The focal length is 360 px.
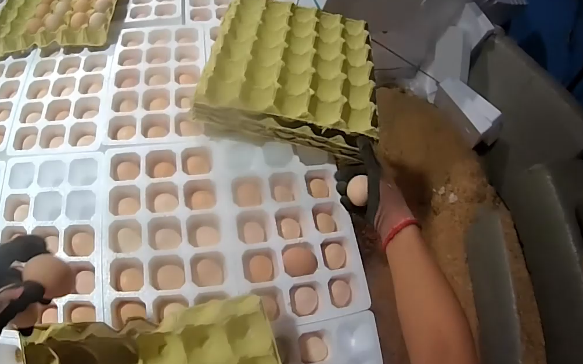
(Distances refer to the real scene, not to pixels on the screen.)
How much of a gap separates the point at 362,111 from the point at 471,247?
1053mm

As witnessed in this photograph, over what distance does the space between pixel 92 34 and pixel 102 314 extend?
0.524m

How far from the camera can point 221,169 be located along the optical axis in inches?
20.87

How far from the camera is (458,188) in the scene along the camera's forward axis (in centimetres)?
140.0

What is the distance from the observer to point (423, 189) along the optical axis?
1.365 metres

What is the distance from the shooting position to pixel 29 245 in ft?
0.795

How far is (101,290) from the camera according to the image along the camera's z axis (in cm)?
40.8

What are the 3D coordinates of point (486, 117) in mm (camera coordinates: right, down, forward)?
(834, -242, 1334)

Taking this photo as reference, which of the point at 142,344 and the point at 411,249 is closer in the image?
the point at 142,344

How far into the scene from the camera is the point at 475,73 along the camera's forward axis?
1.487 metres

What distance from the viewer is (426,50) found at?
163.2 cm

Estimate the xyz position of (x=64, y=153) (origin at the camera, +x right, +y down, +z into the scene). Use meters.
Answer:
(-0.360, -0.037, 0.485)

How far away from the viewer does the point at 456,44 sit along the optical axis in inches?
58.22

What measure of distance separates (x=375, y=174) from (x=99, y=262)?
391mm

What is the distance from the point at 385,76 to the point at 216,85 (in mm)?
1376

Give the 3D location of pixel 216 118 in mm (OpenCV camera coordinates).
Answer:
(-112, -95, 524)

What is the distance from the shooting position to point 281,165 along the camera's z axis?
557 millimetres

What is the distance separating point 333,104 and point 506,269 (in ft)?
3.191

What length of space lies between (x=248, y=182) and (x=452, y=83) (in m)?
1.259
